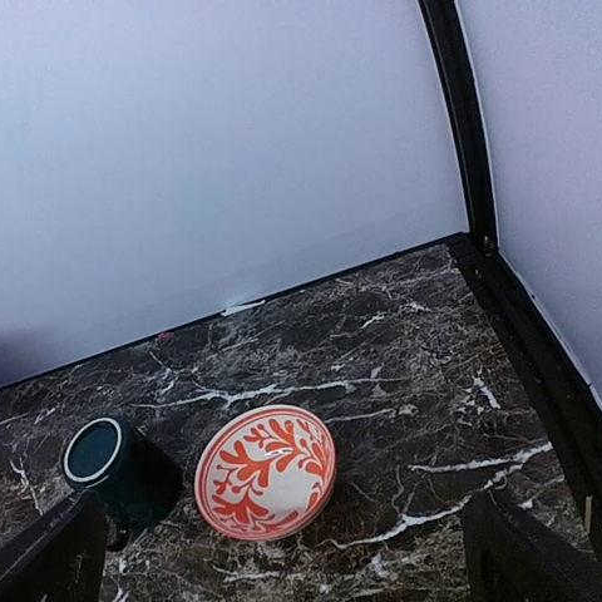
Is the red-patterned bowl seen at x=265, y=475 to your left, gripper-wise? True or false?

True.

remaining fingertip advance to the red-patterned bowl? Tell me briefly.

Looks like 0.186 m.

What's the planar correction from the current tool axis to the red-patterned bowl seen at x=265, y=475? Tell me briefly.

The gripper should go 0.016 m left and 0.195 m down.

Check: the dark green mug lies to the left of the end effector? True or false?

True.

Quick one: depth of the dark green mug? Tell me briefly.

Somewhere near 0.325 m.

